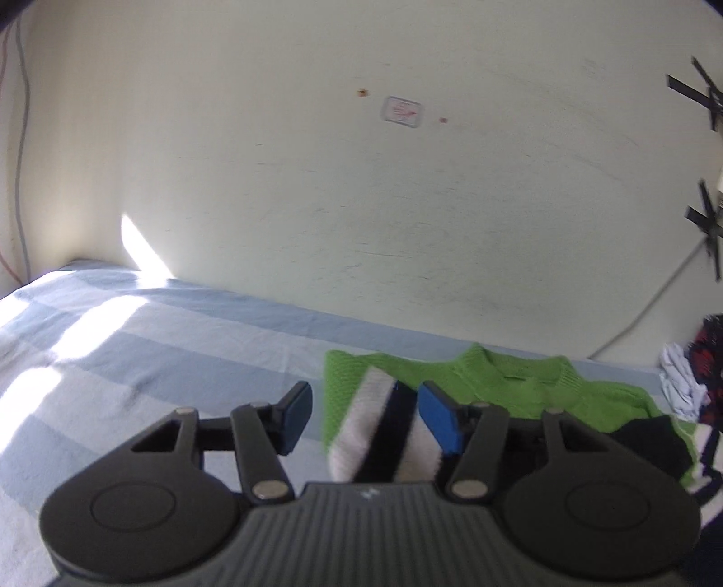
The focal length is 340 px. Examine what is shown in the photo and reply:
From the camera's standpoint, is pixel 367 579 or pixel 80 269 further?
pixel 80 269

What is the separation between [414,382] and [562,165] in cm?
26.8

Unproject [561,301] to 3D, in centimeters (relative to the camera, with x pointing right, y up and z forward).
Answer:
(23.3, 1.2, 36.0)

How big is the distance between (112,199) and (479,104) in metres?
0.41

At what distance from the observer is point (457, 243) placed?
0.33 metres

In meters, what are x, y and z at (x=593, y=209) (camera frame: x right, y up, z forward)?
(0.252, 0.115, 0.305)

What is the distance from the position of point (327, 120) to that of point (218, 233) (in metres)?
0.16

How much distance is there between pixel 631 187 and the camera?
0.948ft

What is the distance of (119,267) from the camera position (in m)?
0.33

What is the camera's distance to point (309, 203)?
308 mm

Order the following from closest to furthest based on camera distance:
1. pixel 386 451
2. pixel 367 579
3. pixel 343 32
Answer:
pixel 367 579 < pixel 386 451 < pixel 343 32

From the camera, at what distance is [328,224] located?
1.047 ft

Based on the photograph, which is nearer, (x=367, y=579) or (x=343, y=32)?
(x=367, y=579)

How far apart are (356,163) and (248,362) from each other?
19.9 cm

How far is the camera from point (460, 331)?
376 mm

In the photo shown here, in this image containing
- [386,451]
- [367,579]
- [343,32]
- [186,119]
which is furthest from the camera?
[186,119]

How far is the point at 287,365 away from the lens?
10.22 inches

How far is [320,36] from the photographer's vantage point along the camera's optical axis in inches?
9.00

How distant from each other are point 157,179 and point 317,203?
0.18 meters

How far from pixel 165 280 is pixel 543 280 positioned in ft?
1.41

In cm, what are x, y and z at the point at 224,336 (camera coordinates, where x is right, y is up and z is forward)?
(-12.6, -2.2, 27.4)

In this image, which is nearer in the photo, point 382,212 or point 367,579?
point 367,579

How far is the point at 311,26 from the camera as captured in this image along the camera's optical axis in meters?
0.22
